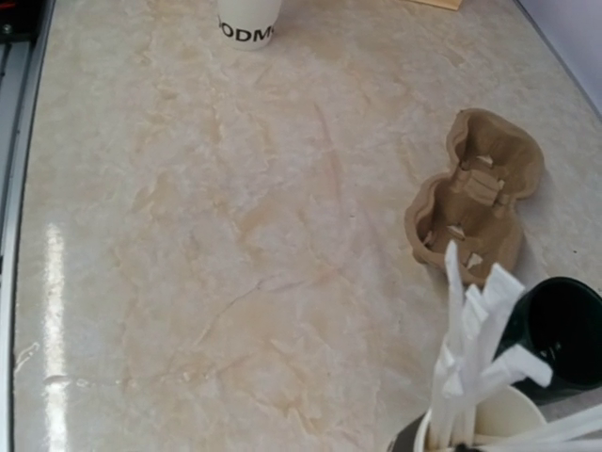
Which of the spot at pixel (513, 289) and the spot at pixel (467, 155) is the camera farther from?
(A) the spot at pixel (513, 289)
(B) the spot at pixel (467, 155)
(B) the spot at pixel (467, 155)

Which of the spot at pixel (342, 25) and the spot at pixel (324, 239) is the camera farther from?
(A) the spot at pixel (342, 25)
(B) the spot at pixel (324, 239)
(A) the spot at pixel (342, 25)

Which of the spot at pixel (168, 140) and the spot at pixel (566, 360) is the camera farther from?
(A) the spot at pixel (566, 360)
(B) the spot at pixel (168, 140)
(B) the spot at pixel (168, 140)

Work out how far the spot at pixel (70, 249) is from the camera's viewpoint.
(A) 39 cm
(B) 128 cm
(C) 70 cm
(A) 39 cm

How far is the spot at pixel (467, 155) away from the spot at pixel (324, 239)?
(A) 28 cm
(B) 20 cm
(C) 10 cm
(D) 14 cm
(B) 20 cm

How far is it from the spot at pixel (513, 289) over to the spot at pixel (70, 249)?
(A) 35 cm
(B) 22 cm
(A) 35 cm

